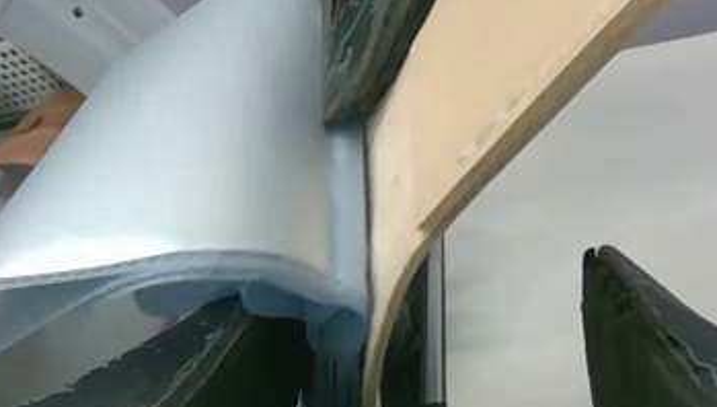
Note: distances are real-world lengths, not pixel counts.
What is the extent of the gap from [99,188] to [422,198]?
4.7 cm

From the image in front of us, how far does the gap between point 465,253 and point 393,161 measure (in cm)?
51.6

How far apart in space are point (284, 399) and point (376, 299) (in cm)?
2.4

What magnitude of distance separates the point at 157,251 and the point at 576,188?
56.4cm

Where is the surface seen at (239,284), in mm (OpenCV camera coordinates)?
(-15, 11, 121)

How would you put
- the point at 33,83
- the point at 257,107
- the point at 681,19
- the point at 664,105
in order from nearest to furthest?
1. the point at 257,107
2. the point at 664,105
3. the point at 681,19
4. the point at 33,83

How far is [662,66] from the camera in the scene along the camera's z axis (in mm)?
703

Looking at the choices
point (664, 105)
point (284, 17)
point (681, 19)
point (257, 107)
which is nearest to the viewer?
point (257, 107)

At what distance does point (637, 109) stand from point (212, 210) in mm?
614

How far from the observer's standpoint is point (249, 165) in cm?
12.4

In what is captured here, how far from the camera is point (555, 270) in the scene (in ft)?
1.951

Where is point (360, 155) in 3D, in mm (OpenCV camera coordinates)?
(1, -8, 137)

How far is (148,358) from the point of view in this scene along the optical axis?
100 millimetres

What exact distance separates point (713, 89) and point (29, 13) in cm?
49.0

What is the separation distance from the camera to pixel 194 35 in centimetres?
15.8

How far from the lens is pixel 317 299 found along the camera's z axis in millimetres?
116

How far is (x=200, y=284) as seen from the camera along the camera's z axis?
0.386ft

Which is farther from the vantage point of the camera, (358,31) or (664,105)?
(664,105)

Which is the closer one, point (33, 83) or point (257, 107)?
point (257, 107)

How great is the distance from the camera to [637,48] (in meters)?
0.726

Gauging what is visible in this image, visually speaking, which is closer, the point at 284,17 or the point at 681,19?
the point at 284,17

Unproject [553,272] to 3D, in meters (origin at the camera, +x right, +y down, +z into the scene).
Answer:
(0.133, 0.046, 0.593)

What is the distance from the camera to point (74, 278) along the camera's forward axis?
11.0 cm
